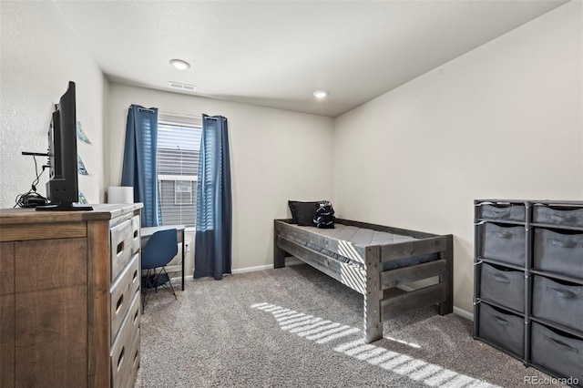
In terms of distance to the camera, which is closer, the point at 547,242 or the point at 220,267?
the point at 547,242

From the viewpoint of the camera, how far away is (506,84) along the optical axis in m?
2.02

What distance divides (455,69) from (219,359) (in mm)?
3298

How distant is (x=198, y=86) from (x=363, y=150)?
7.92 feet

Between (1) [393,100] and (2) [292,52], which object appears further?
(1) [393,100]

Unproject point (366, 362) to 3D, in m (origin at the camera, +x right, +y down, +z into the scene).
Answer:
(0.53, 1.20, 1.70)

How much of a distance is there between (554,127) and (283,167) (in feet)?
9.64

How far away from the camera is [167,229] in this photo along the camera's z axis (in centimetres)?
269

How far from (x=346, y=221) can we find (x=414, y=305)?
175 cm

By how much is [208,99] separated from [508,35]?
3.30 metres

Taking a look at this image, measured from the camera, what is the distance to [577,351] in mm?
1439

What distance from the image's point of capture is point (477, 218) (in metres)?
1.98

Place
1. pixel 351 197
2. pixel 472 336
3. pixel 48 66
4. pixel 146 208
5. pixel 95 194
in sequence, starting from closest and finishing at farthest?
pixel 48 66 < pixel 472 336 < pixel 95 194 < pixel 146 208 < pixel 351 197

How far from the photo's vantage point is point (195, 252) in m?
3.26

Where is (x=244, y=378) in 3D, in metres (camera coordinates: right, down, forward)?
(-0.30, 1.20, 1.56)

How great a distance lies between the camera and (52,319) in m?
0.78

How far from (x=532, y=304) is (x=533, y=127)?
131cm

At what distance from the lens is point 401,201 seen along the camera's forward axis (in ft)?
9.64

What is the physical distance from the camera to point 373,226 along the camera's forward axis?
3.30m

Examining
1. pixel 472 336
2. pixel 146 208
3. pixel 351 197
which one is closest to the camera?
pixel 472 336

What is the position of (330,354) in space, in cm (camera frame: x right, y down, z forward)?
(29, 120, 179)

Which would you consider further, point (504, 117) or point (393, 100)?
point (393, 100)

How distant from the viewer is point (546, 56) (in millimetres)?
1798
